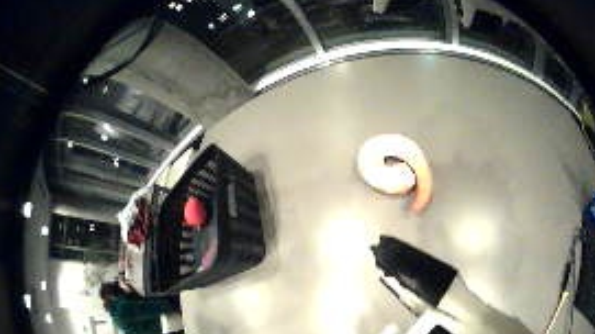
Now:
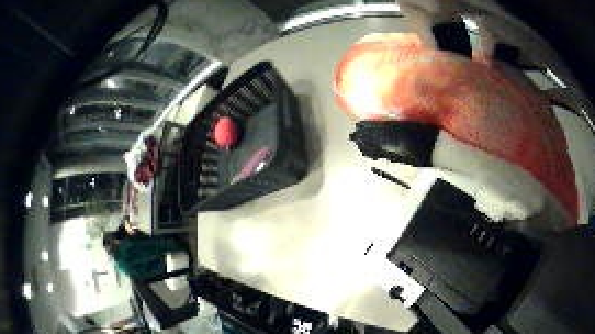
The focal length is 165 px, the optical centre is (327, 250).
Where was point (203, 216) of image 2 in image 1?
[184, 294]
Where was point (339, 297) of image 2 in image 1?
out of view
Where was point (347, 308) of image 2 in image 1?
out of view
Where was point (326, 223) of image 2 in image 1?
[287, 304]
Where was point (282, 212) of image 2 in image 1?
[248, 293]
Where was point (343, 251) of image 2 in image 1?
[307, 333]
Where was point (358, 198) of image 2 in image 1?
[315, 278]
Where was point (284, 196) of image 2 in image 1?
[248, 277]
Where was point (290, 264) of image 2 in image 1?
out of view
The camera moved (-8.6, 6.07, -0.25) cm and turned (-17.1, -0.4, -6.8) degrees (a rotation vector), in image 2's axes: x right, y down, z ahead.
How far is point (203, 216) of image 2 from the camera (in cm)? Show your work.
In image 1: (184, 294)
Lens distortion: too large to triangulate
Depth by eye ≈ 52.3 cm
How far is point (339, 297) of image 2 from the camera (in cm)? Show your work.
In image 1: out of view, so can't triangulate
Depth by eye ≈ 37.0 cm
